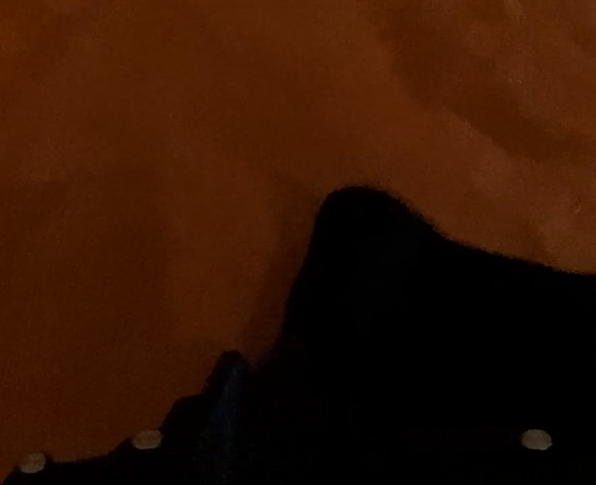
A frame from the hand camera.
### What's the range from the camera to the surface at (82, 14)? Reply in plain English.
Along the camera's viewing axis, the surface at (82, 14) is 19.5 centimeters out.

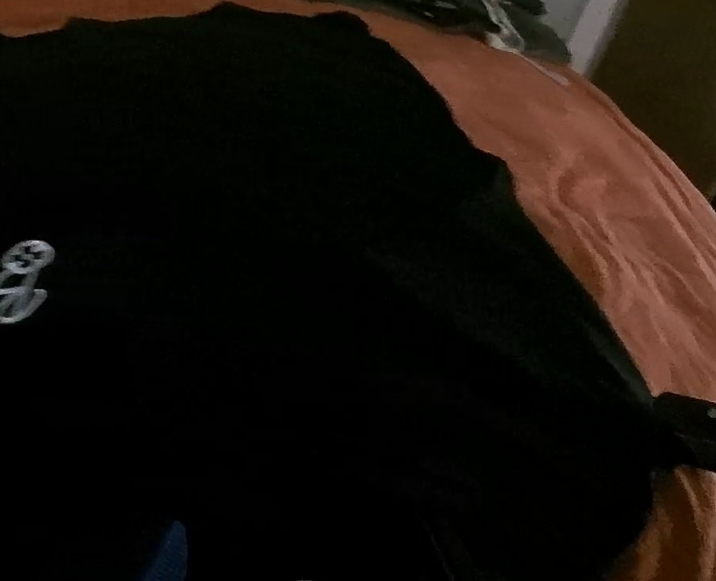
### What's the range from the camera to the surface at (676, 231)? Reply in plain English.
Along the camera's viewing axis, the surface at (676, 231) is 48.3 centimeters out.

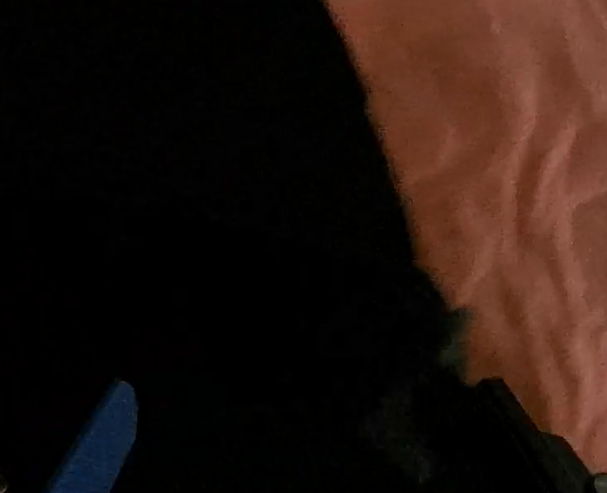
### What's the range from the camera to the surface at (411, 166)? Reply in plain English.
Along the camera's viewing axis, the surface at (411, 166) is 25.2 centimeters out.

